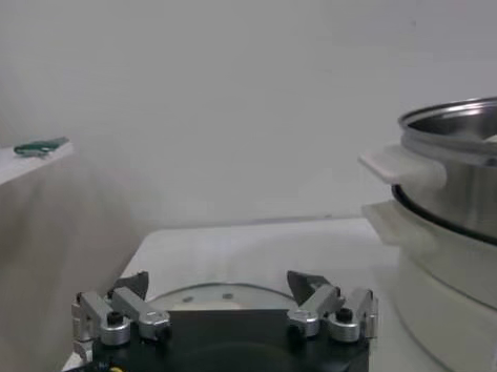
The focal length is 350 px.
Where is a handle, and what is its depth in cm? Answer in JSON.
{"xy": [401, 168], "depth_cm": 28.5}
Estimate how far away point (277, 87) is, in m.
0.599
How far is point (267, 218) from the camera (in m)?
0.680
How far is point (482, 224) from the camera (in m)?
0.250
